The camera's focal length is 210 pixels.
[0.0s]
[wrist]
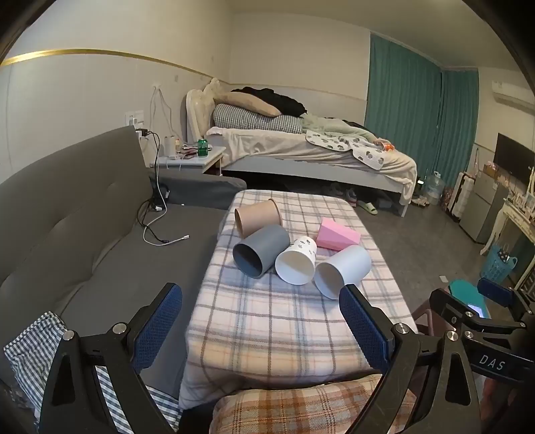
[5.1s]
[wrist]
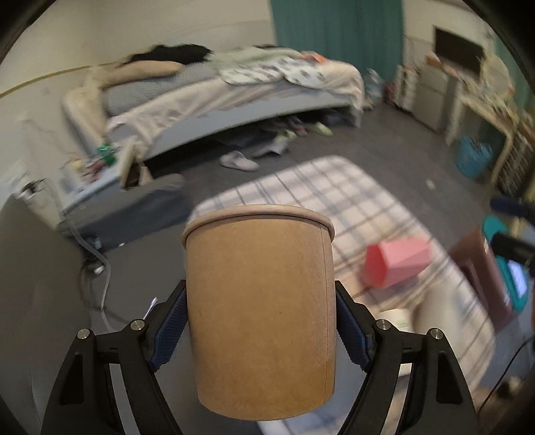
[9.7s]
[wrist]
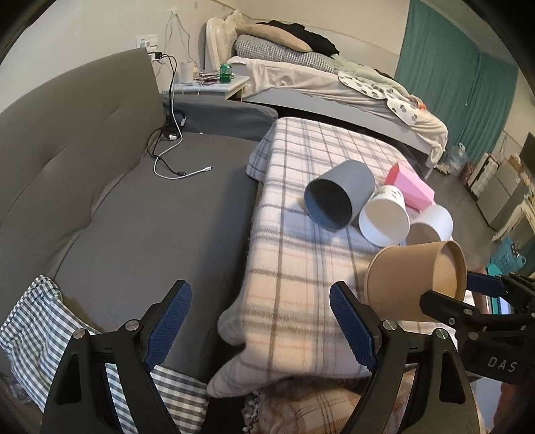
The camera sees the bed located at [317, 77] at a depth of 116.0cm.
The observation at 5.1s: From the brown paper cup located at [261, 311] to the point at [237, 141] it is 172.6cm.
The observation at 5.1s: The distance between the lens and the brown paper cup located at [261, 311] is 7.0cm.
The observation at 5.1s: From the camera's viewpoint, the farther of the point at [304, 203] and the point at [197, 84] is the point at [197, 84].
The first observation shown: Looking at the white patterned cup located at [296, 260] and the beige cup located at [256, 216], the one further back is the beige cup.
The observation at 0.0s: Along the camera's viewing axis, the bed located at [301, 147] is 157.4cm out.
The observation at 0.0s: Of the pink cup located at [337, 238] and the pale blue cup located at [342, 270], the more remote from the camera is the pink cup.
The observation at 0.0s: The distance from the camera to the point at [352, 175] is 160.5cm.
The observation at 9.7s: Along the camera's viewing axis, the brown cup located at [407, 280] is 13.6cm out.
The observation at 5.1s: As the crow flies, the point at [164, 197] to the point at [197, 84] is 96.2cm.
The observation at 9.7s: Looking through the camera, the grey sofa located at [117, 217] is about 49.0cm away.
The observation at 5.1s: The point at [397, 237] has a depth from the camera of 30.4cm.
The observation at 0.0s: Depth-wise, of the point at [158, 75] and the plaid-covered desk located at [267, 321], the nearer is the plaid-covered desk located at [267, 321].
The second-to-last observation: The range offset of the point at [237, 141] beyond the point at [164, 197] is 98.9cm.
